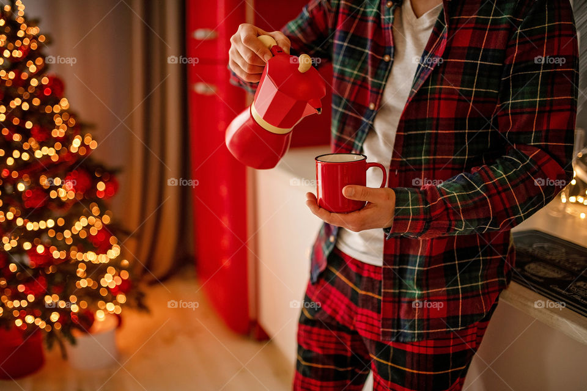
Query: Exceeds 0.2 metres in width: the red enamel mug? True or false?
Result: false
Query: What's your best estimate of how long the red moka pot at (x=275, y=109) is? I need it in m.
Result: 0.198 metres
